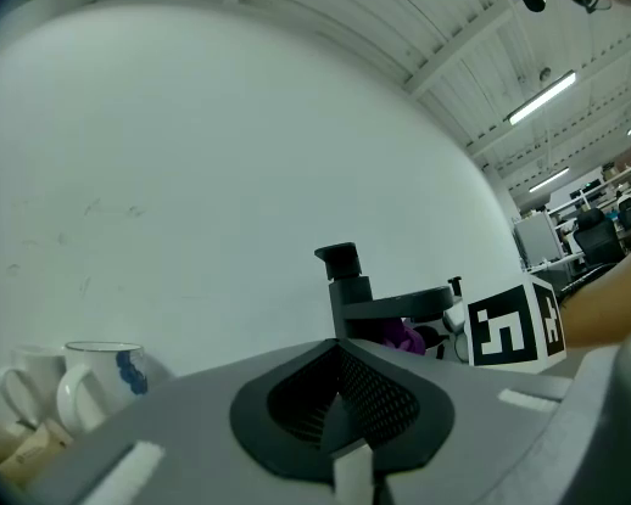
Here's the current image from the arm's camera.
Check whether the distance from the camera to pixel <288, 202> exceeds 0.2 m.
Yes.
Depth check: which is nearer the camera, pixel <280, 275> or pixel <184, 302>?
Pixel <184, 302>.
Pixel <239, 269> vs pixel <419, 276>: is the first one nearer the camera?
Yes.
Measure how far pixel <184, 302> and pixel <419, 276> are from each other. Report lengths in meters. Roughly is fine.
0.45 m.
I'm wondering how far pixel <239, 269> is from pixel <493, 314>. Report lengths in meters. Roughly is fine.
0.26 m.
